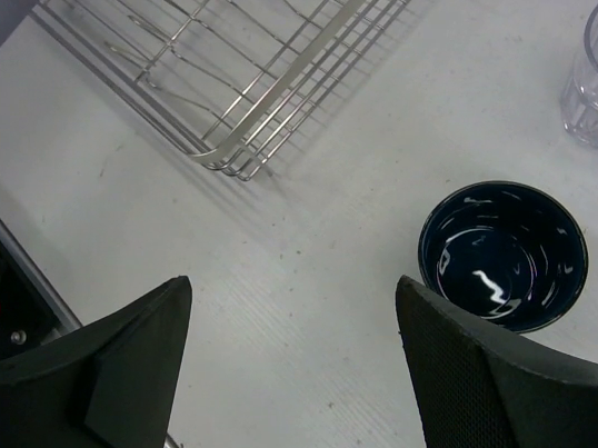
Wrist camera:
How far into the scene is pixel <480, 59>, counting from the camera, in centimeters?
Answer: I'd say 36.5 centimeters.
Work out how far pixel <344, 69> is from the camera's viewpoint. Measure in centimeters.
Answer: The depth is 39.8 centimeters.
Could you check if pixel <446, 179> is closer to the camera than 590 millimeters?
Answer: yes
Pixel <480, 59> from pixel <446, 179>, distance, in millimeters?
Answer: Somewhere around 109 millimeters.
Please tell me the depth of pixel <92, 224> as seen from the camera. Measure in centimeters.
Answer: Close to 43.7 centimeters.
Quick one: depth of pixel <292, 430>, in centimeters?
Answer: 33.5 centimeters from the camera.
